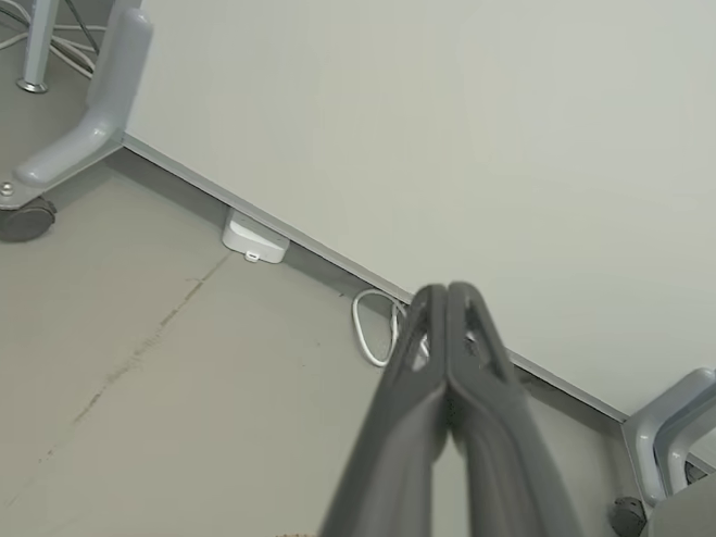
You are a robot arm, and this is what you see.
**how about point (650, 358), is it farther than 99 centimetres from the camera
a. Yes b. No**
b

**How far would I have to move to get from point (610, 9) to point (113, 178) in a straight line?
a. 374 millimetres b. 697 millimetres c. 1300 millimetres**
b

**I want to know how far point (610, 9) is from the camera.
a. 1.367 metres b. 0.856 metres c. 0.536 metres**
c

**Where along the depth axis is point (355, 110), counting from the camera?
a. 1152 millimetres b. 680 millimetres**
b

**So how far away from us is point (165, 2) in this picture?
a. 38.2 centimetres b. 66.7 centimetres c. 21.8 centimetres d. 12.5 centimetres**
b

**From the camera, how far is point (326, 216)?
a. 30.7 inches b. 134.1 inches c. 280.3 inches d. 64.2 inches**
a

